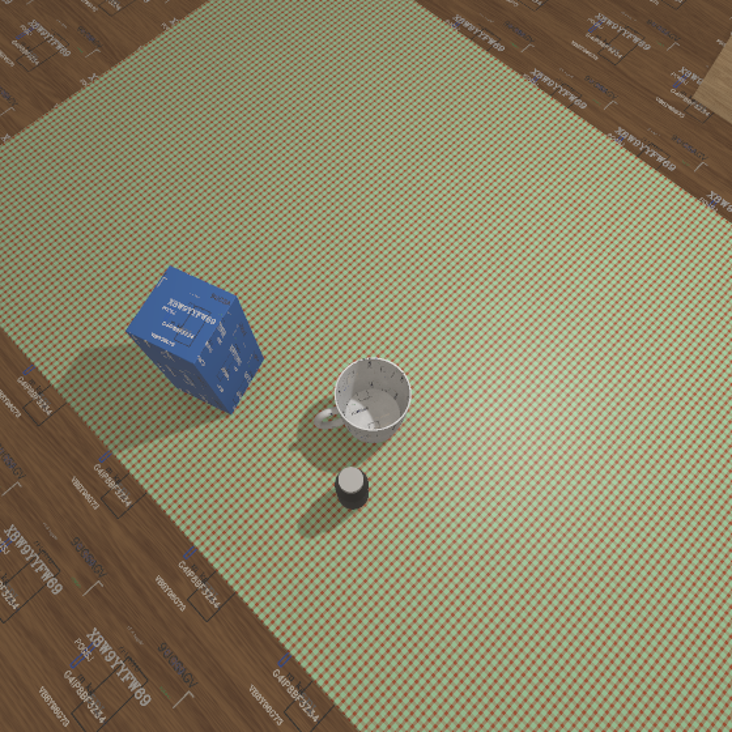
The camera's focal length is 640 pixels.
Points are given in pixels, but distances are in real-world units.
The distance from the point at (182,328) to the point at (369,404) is 29.3 cm.
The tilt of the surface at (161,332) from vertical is 90 deg.
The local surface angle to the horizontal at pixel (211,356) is 90 deg.
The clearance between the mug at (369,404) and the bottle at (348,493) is 4.4 cm.
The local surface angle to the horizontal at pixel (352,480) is 0 deg.
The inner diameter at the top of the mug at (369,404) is 9.3 cm.
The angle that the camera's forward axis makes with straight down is 20 deg.
